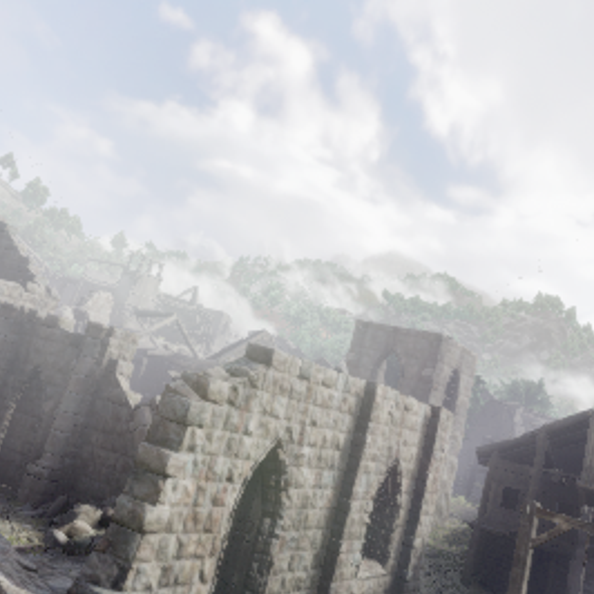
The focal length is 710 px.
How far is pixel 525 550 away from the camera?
1507cm

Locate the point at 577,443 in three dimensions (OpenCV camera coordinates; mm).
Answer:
(13579, 6941, 34241)

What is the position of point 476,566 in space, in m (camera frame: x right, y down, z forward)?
(8.70, 12.64, 34.90)

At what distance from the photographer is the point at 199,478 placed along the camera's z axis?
14.3m

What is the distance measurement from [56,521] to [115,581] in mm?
8977

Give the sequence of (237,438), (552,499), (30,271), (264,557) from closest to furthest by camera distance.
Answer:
1. (237,438)
2. (264,557)
3. (552,499)
4. (30,271)

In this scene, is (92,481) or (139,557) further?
(92,481)

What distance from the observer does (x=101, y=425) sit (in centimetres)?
2438

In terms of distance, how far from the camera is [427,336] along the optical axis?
42130mm

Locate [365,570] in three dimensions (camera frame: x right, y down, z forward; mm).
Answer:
(2039, 7649, 21090)

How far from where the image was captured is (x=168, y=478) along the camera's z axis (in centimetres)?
1351

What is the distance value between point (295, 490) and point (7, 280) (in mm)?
24541

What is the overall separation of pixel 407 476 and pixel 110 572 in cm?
1177

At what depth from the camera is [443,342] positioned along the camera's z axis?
137 ft

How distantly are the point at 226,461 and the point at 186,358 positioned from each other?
35.9 metres

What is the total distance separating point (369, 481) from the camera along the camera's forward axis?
19.7 meters

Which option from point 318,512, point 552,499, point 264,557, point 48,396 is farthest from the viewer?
point 552,499

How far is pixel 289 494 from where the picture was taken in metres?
17.1

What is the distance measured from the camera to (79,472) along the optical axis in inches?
956

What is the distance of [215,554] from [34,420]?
13559mm

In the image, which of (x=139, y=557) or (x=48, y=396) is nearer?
(x=139, y=557)

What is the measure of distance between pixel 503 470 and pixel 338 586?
16715 millimetres

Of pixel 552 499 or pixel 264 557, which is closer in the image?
pixel 264 557
